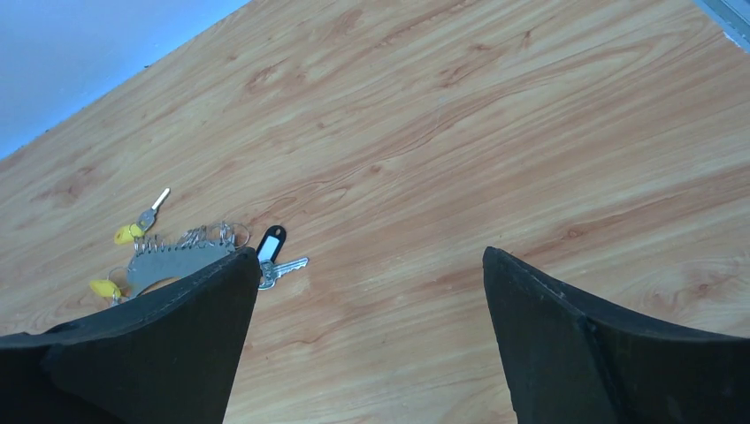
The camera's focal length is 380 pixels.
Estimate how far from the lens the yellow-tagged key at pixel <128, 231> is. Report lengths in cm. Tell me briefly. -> Around 42.5 cm.
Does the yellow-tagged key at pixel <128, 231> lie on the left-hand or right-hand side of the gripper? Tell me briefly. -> Left, no doubt.
